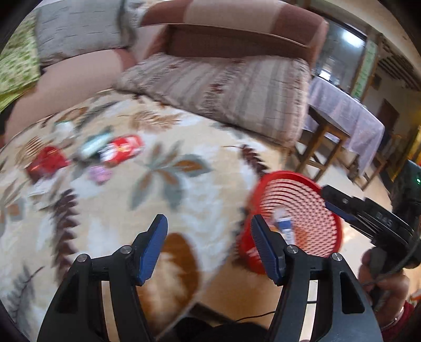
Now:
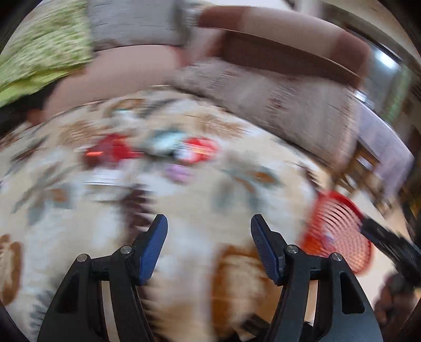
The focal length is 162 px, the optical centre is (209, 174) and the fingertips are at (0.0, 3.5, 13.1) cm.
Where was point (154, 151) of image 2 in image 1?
[83, 157]
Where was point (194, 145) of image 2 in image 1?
[120, 144]
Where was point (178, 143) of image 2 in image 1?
[106, 145]
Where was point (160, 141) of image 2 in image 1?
[89, 146]
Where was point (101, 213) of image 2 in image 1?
[41, 220]
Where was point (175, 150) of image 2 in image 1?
[101, 152]
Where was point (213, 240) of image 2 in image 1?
[123, 237]
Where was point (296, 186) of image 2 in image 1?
[232, 170]
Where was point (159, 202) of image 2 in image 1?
[82, 204]
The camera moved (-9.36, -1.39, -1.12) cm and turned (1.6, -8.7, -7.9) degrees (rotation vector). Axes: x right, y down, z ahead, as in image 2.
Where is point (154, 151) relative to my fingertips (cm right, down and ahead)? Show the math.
Same point in image 1: (83, 157)
Lens distortion: too large to triangulate
Depth by eye ≈ 26.9 cm
Right of the camera ≈ -9.6 cm
Down from the camera ≈ -4.0 cm
From the fingertips = (right, down, depth) − fingertips = (-9.6, -4.0, 26.9) − (0.0, 3.5, 13.1) = (-9.6, -7.5, 13.8) cm
Would closing now pinch that exact spot? no
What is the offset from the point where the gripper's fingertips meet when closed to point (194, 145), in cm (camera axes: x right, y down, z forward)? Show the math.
Same point in image 1: (120, 144)
Lens distortion: too large to triangulate
Depth by eye ≈ 30.6 cm
Right of the camera ≈ -2.9 cm
Down from the camera ≈ -5.7 cm
From the fingertips = (right, down, depth) − fingertips = (-2.9, -5.7, 30.6) − (0.0, 3.5, 13.1) = (-2.9, -9.2, 17.5) cm
Would closing now pinch that exact spot? no
